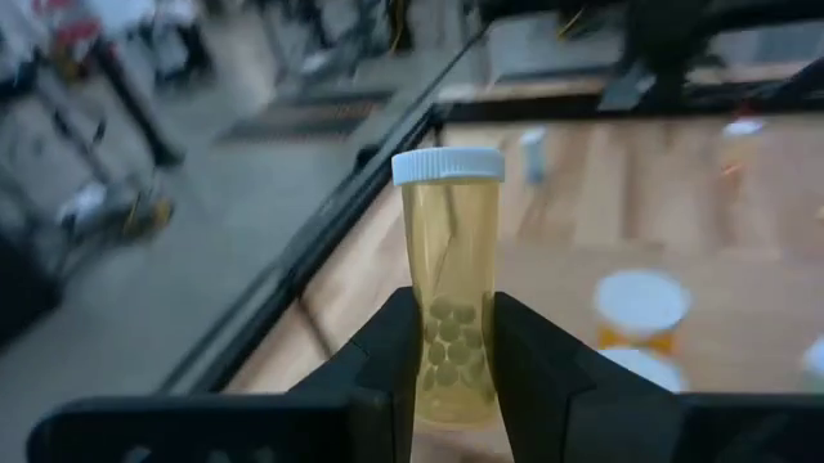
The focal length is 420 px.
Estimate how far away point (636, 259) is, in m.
0.339
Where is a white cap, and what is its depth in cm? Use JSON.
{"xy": [428, 165], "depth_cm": 8.8}
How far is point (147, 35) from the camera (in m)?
3.932
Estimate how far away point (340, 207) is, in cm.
56.9
